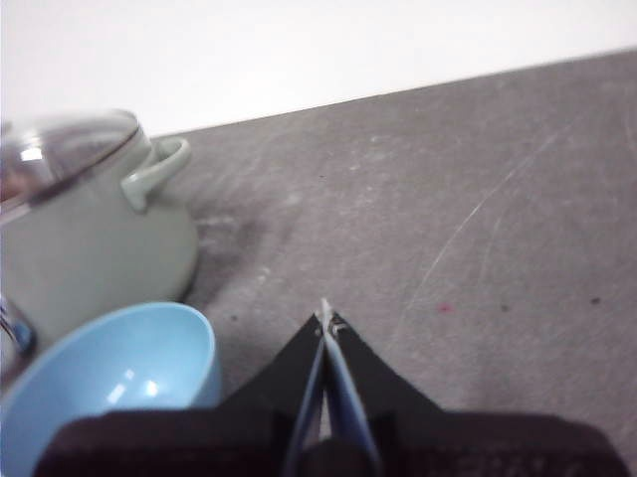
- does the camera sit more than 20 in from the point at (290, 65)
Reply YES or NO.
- YES
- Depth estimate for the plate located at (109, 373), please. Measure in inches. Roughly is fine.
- 11 in
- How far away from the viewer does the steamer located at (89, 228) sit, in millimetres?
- 286 mm
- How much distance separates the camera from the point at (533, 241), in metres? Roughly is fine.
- 0.34 m
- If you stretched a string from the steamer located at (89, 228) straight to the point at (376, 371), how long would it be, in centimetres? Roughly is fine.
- 25 cm
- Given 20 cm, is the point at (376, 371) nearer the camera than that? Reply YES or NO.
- YES
